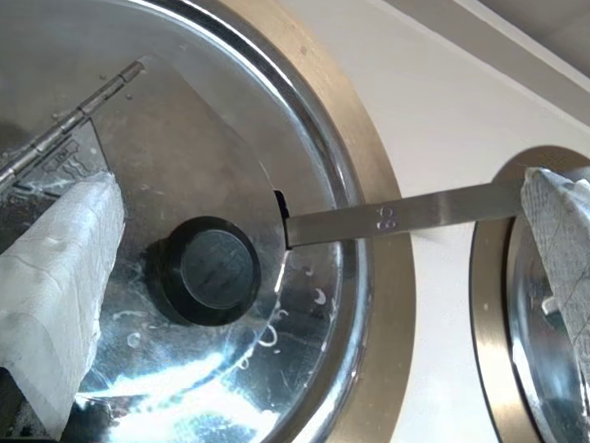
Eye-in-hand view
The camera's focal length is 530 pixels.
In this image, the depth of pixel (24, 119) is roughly 19.8 cm.
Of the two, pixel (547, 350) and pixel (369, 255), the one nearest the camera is pixel (369, 255).
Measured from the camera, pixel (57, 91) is 20.9 cm away.
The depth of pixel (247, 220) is 24.2 cm.
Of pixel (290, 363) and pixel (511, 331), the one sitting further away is pixel (511, 331).
